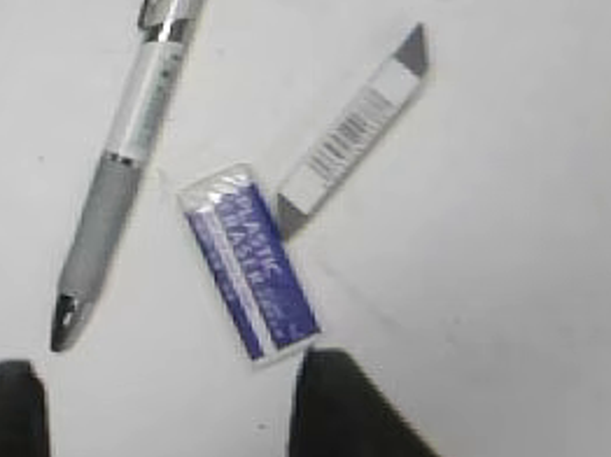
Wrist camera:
Can you measure the small labelled strip at (353, 120) to the pen at (150, 87)? Use a full sentence. In the real scene, the small labelled strip at (353, 120) and the pen at (150, 87) are separated by 5.3 cm, point to point.
Say the depth of the small labelled strip at (353, 120). Use a full sentence. In this image, the depth of the small labelled strip at (353, 120) is roughly 29.7 cm.
how far away is the pen at (150, 87) from the camera in this shot
Use a full sentence. The distance between the lens and the pen at (150, 87) is 29.4 cm.
Between the spot at (556, 218) and the spot at (577, 40), what's the distance? Use a full sentence. The Euclidean distance from the spot at (556, 218) to the spot at (577, 40) measures 4.5 cm.
The spot at (413, 257) is how far from the camera? Use a full sentence. The spot at (413, 257) appears at a camera distance of 30.0 cm.
Find the distance between the spot at (577, 40) and the camera. Use a full sentence. The estimated depth of the spot at (577, 40) from the camera is 30.1 cm.
What's the range from the camera to the spot at (311, 108)? Use a full sentence. The distance between the camera and the spot at (311, 108) comes out to 29.9 cm.
